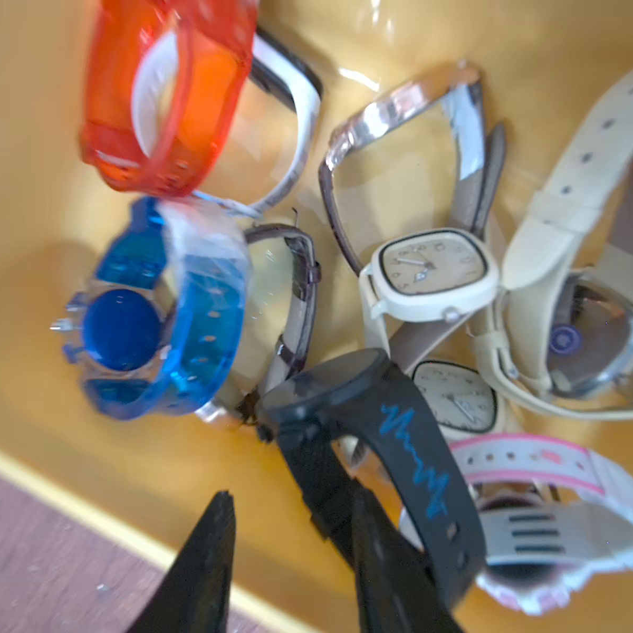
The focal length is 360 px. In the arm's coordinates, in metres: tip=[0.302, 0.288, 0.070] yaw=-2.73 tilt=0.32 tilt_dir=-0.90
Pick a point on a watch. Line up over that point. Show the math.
Watch: at (354, 394)
Where the gripper would land: (313, 415)
Offset right in the picture ≈ 0.013 m
Offset up in the picture ≈ 0.030 m
Picture right, in the arm's axes = (cos(yaw), sin(yaw)) = (cos(-2.73), sin(-2.73)) = (-0.916, -0.400)
Picture up, in the arm's axes = (-sin(yaw), cos(yaw)) = (0.400, -0.916)
Move = offset right × picture right + offset up × picture up = 0.013 × (-0.916, -0.400) + 0.030 × (0.400, -0.916) = (0.000, -0.033) m
Goal = tip + move = (0.302, 0.288) + (0.000, -0.033) = (0.302, 0.255) m
Length of the move = √(0.000² + (-0.033)²) = 0.033 m
Lined up to begin with (within 0.02 m)? 0.033 ≥ 0.02, so no
